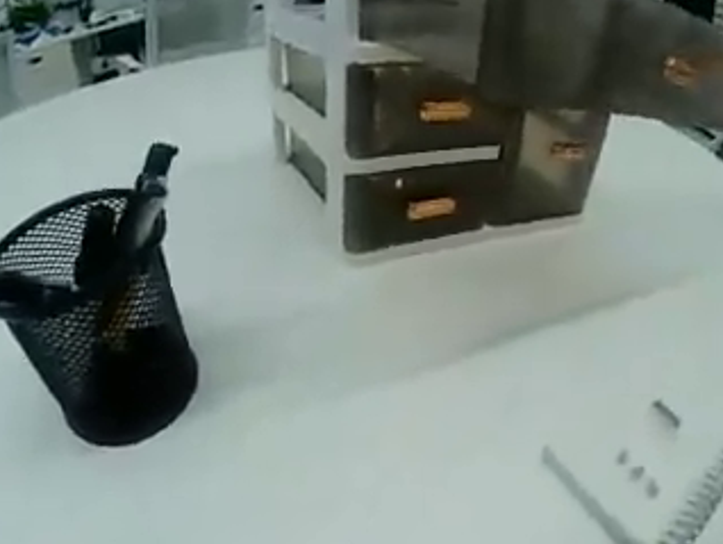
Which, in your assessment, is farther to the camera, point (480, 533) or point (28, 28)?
point (28, 28)

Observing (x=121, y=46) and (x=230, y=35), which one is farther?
(x=121, y=46)

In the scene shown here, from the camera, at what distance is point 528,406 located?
236 millimetres

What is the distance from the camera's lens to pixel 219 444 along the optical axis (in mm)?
209

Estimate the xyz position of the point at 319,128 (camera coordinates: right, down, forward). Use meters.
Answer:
(-0.025, -0.094, 0.303)

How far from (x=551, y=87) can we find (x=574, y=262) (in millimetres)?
216

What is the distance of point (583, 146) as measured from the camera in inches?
13.55

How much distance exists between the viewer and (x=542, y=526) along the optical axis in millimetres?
183

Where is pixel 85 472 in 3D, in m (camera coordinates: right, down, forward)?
(-0.136, 0.092, 0.191)

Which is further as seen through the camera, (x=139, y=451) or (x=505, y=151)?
(x=505, y=151)

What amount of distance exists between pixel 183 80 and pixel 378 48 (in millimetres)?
609

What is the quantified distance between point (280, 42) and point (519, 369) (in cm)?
28.3

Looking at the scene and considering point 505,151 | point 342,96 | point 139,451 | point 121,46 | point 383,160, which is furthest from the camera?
point 121,46

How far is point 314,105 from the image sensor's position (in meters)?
0.307

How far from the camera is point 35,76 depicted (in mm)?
1908

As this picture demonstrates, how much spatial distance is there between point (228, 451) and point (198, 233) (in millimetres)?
193

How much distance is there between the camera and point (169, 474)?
0.639ft

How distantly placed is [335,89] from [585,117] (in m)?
0.196

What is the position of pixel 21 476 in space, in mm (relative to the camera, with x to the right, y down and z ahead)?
(-175, 95, 184)

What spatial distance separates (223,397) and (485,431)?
134 millimetres

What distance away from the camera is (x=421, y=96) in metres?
0.263

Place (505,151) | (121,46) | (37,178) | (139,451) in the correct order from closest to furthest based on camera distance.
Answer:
(139,451), (505,151), (37,178), (121,46)

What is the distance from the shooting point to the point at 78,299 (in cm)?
15.3
